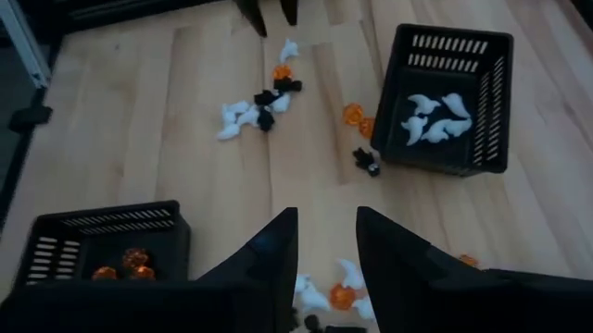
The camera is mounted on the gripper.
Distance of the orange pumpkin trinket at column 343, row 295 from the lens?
0.268 m.
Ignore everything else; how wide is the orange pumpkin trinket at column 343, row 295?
0.021 m.
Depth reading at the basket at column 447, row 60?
0.341 m.
